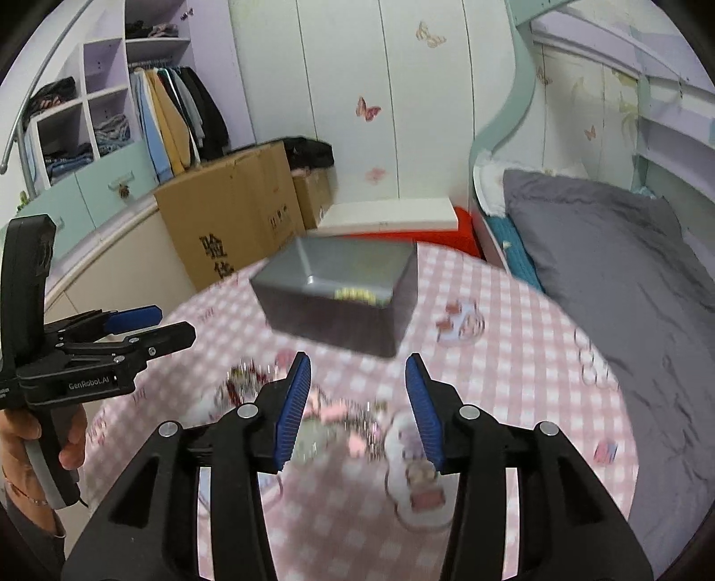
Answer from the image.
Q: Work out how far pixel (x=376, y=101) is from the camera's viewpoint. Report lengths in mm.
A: It's 1079 mm away.
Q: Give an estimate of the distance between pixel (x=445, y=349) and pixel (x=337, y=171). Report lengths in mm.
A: Roughly 1306 mm in a straight line.
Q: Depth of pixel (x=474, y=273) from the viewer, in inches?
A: 12.4 in or so.
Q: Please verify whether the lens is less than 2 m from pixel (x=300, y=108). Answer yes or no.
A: Yes
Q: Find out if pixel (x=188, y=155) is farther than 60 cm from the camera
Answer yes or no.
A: Yes
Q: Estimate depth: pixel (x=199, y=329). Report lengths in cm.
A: It's about 30.6 cm away.
